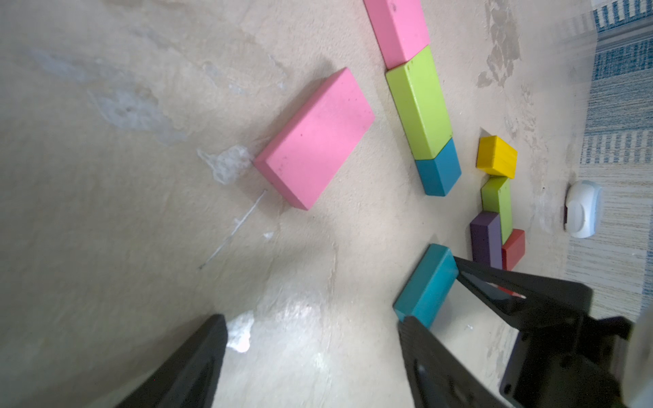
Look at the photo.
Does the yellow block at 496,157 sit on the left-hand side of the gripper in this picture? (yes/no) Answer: No
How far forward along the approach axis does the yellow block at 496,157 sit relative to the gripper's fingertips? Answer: Around 137 mm forward.
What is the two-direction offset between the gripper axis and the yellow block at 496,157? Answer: You'd move 164 mm right and 26 mm up.
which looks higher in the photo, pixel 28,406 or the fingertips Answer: In the photo, the fingertips appear higher than pixel 28,406.
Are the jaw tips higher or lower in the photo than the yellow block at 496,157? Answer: The jaw tips are lower in the photo.
